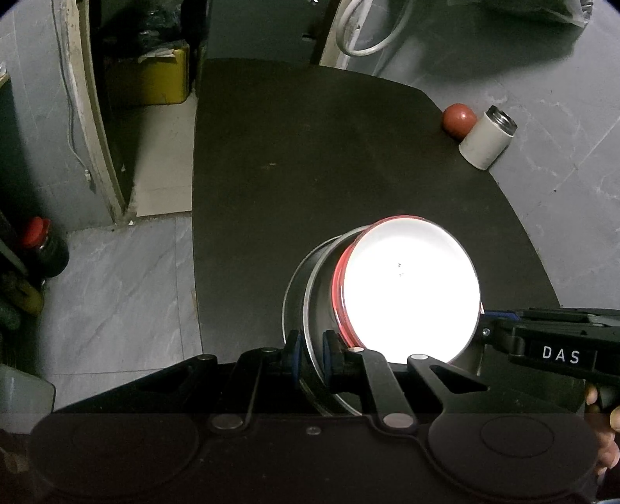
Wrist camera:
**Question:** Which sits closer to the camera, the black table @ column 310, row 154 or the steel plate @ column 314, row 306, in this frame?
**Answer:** The nearer one is the steel plate.

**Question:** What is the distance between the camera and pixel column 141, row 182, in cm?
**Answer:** Somewhere near 113.8 cm.

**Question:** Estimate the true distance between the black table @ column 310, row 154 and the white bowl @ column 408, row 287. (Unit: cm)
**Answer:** Around 22.3 cm, point to point.

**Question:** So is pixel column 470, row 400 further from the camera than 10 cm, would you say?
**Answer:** No

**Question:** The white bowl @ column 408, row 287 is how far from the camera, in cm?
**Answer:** Its depth is about 16.5 cm.

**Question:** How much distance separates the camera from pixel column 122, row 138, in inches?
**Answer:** 48.8 in.

